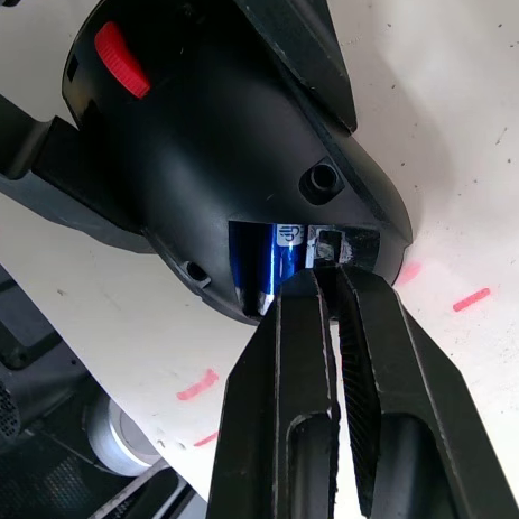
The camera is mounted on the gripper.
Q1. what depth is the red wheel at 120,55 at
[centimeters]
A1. About 10.3 cm.

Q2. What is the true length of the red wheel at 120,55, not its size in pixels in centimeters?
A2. I make the red wheel at 120,55 about 1.9 cm.

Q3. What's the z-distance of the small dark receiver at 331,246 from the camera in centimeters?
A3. I'd say 11.4 cm.

